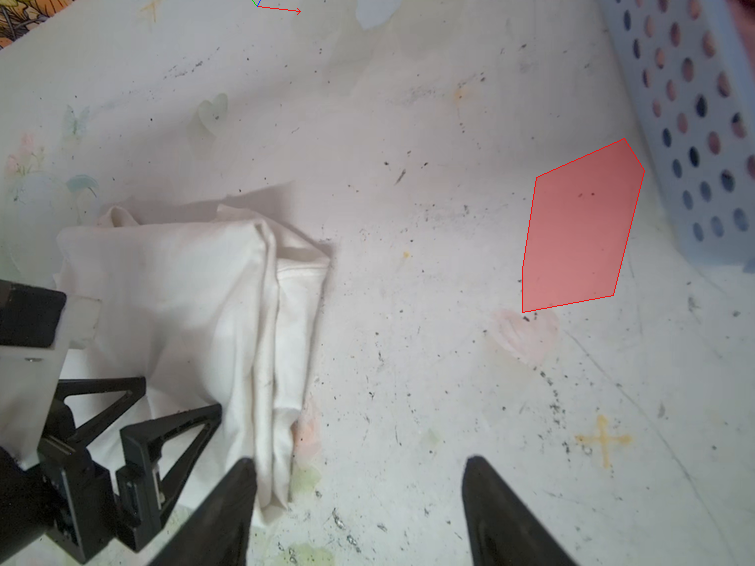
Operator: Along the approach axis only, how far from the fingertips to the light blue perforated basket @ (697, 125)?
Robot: Around 83 millimeters.
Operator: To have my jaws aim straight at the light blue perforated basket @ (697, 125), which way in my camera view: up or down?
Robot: Up.
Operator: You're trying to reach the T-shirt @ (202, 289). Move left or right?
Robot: Left.
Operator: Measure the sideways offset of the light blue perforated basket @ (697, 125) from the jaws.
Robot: 136 millimeters right.
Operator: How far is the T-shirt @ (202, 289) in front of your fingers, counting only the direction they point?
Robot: Around 171 millimeters.
